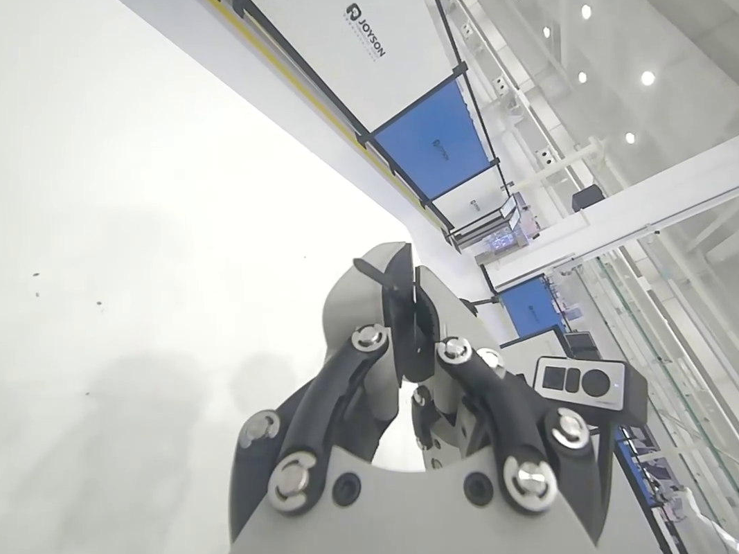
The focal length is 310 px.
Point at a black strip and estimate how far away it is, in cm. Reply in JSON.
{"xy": [459, 70], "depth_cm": 228.8}
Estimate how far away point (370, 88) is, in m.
2.275
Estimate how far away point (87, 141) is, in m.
0.207
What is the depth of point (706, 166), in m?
3.293
